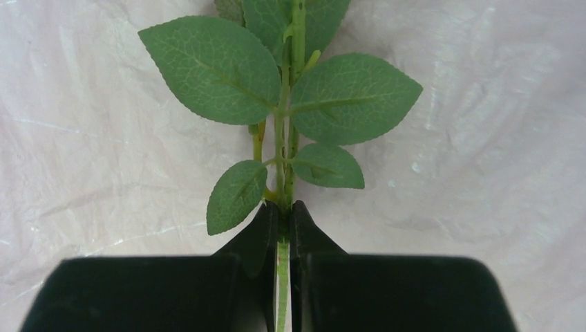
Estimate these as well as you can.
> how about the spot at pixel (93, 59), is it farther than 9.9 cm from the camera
Yes
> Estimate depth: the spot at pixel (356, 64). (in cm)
10
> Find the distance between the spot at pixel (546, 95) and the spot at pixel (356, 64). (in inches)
3
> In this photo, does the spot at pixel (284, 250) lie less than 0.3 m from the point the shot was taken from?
Yes
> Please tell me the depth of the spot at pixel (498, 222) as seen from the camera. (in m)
0.15
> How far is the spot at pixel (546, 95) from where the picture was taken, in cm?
11
